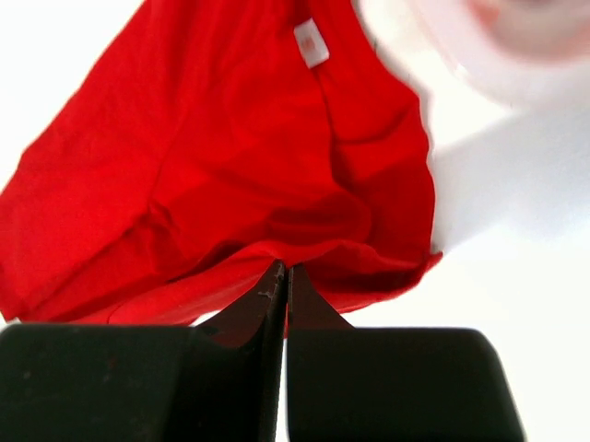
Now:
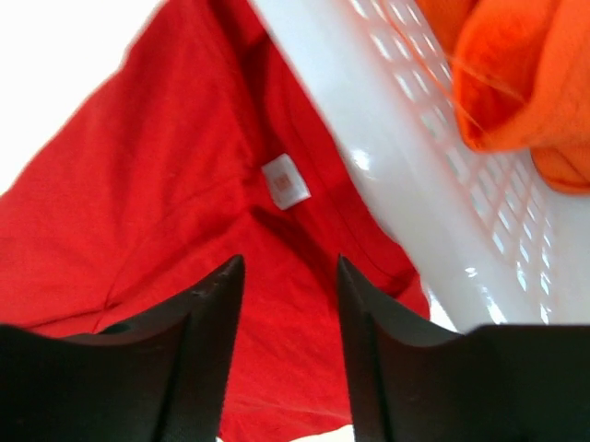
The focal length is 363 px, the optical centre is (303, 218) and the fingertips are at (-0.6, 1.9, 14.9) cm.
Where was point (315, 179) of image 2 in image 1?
[335, 41]
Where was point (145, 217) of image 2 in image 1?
[194, 91]
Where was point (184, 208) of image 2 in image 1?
[228, 76]
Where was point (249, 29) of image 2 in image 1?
out of view
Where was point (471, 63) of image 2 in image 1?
out of view
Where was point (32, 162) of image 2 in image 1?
[102, 56]
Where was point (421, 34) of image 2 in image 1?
out of view
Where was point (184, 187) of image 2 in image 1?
[229, 57]
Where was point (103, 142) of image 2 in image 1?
[163, 26]
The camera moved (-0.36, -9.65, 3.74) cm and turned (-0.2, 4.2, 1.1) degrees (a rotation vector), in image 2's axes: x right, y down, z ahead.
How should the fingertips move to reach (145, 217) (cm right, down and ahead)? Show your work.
In image 1: (194, 91)
Lens distortion: small
Without the rotation = (194, 91) rotated by (0.2, -4.2, -1.1) degrees = (162, 89)
Shift in y = 89 - 217 = -128 px
Pixels from centre = 89 - 218 = -129 px
Depth = (focal length * move down - pixels from centre * move ahead) / shift = (363 * (-9.65) - (-129) * 3.74) / (-128) = (-3502.95 - (-482.46)) / (-128) = -3020.49 / (-128) = 23.6 cm
Right of the camera = (x - centre x) * depth / focal length = (145 - 303) * 23.6 / 363 = -10.3 cm
Down from the camera = (y - centre y) * depth / focal length = (217 - 218) * 23.6 / 363 = -0.1 cm
From the fingertips = (right, down, depth) - fingertips = (-10.3, -0.1, 23.6) - (-0.6, 1.9, 14.9) = (-9.7, -2.0, 8.7) cm
Between the fingers? no
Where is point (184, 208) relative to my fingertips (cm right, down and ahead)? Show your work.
In image 1: (228, 76)
Lens distortion: small
Without the rotation = (228, 76) rotated by (0.2, -4.2, -1.1) degrees = (197, 74)
Shift in y = 74 - 208 = -134 px
Pixels from centre = 74 - 218 = -144 px
Depth = (focal length * move down - pixels from centre * move ahead) / shift = (363 * (-9.65) - (-144) * 3.74) / (-134) = (-3502.95 - (-538.56)) / (-134) = -2964.39 / (-134) = 22.1 cm
Right of the camera = (x - centre x) * depth / focal length = (184 - 303) * 22.1 / 363 = -7.2 cm
Down from the camera = (y - centre y) * depth / focal length = (208 - 218) * 22.1 / 363 = -0.6 cm
From the fingertips = (right, down, depth) - fingertips = (-7.2, -0.6, 22.1) - (-0.6, 1.9, 14.9) = (-6.6, -2.5, 7.2) cm
Between the fingers? no
